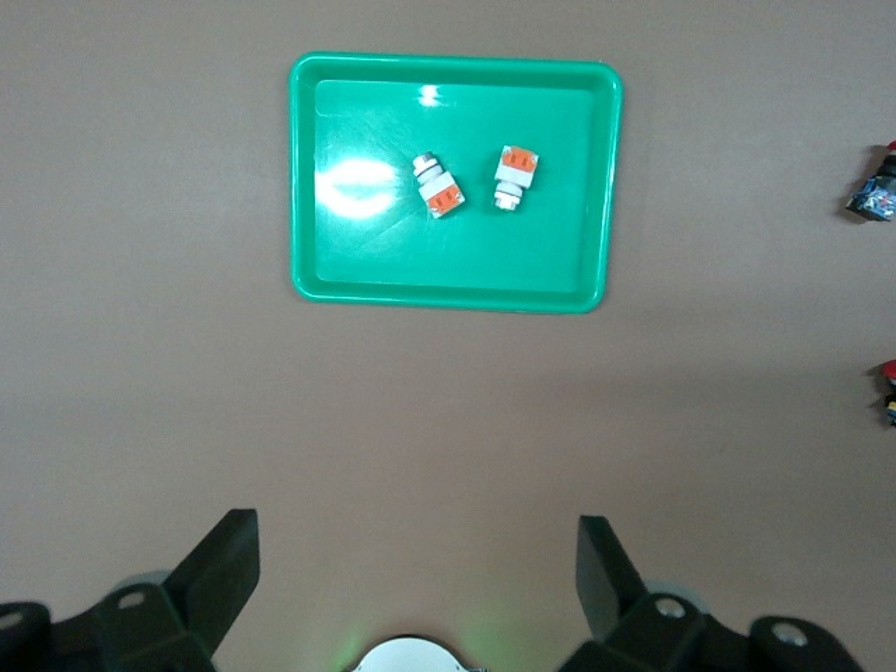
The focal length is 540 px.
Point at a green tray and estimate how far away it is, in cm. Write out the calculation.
Position in the image: (368, 112)
Edge pixels: (292, 177), (612, 189)
Apparent size = sqrt((612 - 292)^2 + (189 - 177)^2) = 320 px
Real size: about 33.5 cm
Depth = focal length * real size / apparent size = 540 * 33.5 / 320 = 56.5 cm
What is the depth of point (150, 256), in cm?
60.7
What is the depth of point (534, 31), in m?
0.555
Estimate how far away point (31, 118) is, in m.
0.581
